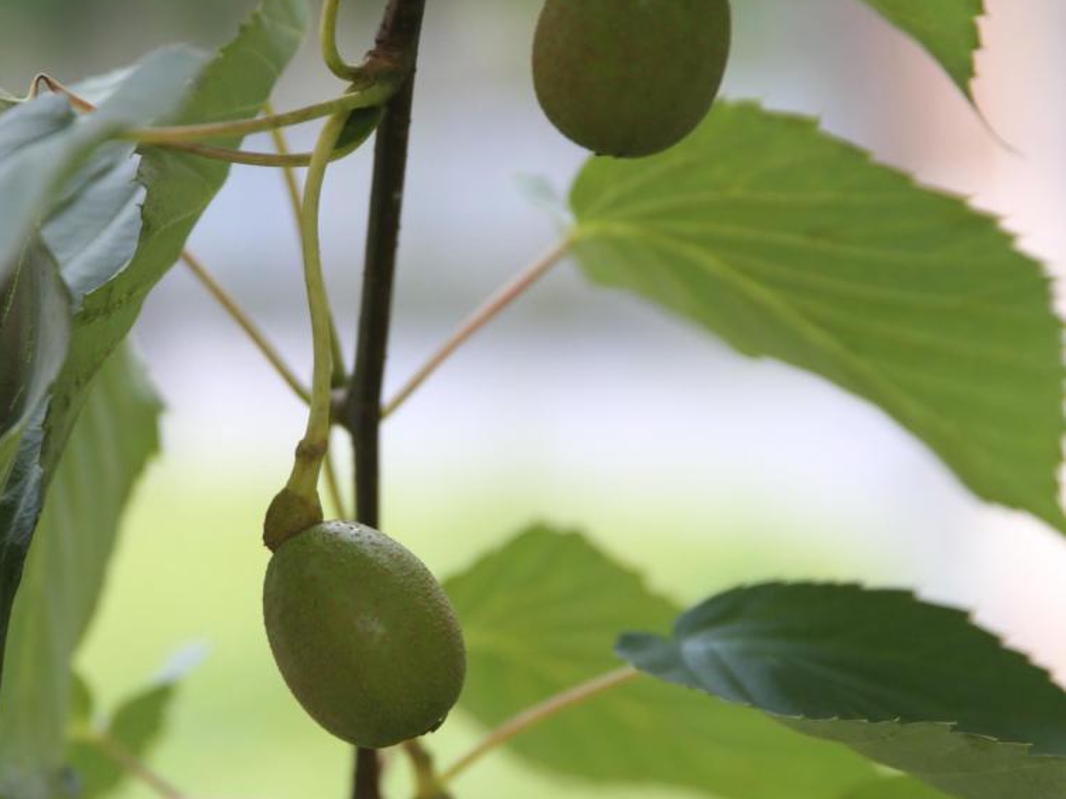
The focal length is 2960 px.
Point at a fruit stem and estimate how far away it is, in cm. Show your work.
Location: (317, 320)
Opposite edges: (310, 501), (335, 113)
Size in the image = √((335 − 310)² + (501 − 113)²) = 389 px
Real size ≈ 4.9 cm
Depth = focal length × real size / size in the image = 2960 × 4.9 / 389 = 37.3 cm
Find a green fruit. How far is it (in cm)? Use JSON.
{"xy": [632, 37], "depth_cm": 37.9}
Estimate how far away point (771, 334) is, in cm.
50.0
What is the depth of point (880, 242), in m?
0.489
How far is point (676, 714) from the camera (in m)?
0.526
